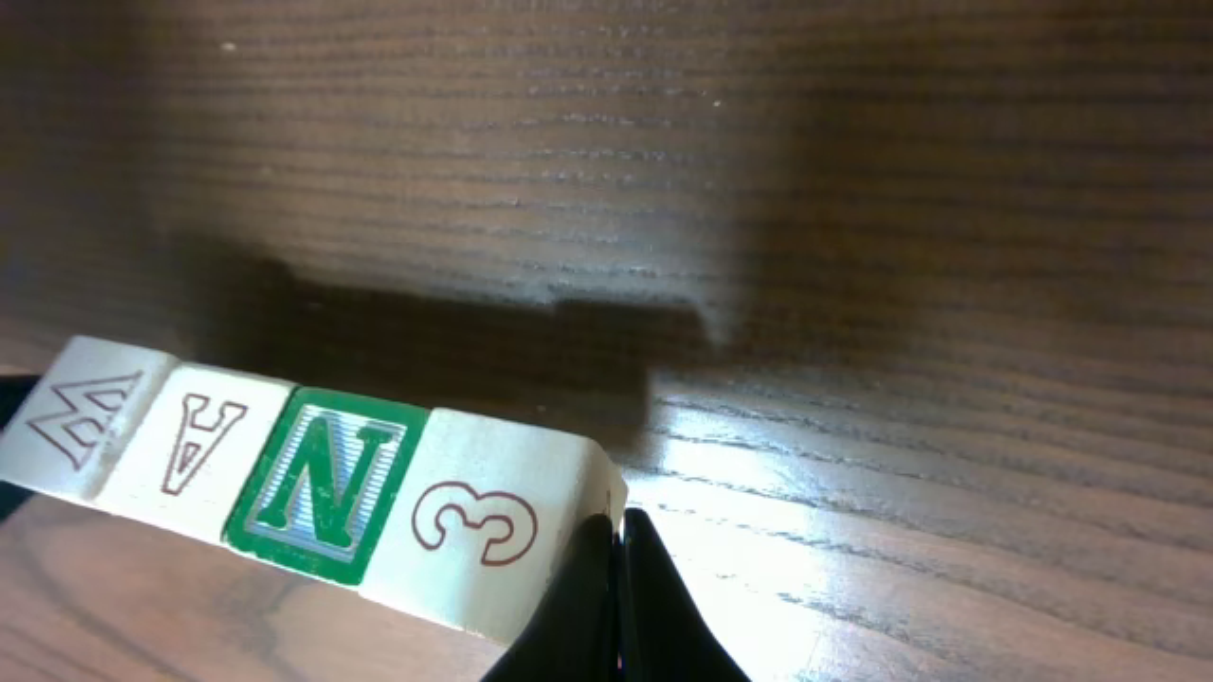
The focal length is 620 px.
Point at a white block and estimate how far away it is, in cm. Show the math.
Position in the image: (506, 480)
Edge pixels: (461, 627), (537, 429)
Span in pixels = √((537 − 461)² + (627 − 429)²) = 212 px
True span ≈ 3.0 cm
Depth = focal length × true span / span in pixels = 620 × 3.0 / 212 = 8.8 cm
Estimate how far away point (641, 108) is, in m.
0.111
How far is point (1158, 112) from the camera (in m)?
0.090
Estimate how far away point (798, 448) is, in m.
0.117
